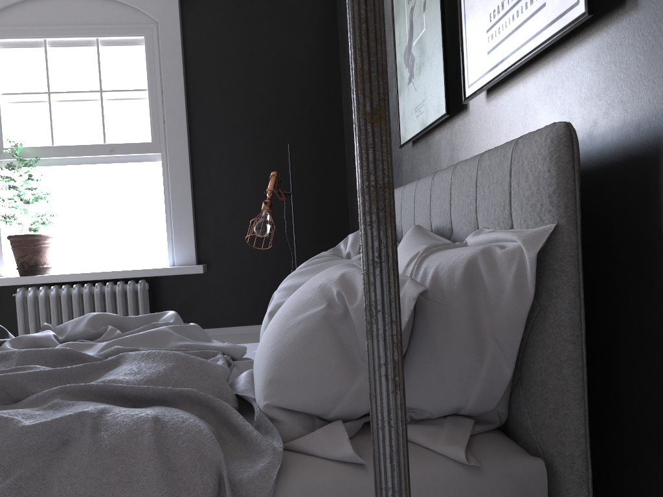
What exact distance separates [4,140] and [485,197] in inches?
183

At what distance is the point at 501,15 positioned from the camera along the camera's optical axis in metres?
1.66

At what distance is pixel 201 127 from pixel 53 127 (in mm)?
1237

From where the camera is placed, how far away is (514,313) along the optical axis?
50.9 inches

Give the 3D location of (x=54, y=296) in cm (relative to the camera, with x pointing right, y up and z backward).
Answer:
(-226, -30, -467)

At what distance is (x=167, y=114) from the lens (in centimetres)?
495

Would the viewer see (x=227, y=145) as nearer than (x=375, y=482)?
No

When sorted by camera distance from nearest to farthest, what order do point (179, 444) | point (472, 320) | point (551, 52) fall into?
point (179, 444) < point (472, 320) < point (551, 52)

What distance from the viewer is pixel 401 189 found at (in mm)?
2586

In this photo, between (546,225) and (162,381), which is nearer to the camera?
(546,225)

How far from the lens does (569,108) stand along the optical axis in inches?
56.0

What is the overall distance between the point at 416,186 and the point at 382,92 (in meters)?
1.82

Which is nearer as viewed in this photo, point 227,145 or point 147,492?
point 147,492

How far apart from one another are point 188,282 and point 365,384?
401 cm

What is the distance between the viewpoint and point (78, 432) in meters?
1.27

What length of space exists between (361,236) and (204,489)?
0.84 m

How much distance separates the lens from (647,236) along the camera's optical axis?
1.16 meters

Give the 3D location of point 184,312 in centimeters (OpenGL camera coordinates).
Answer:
(-132, -48, -516)

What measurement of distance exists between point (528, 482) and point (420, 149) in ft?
6.05

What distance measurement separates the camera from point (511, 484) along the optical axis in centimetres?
123

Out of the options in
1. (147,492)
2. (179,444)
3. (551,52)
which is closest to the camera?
(147,492)

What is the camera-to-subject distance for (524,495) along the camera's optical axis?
1233mm

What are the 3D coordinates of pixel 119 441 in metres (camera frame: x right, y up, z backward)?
(-0.46, -0.39, -1.24)
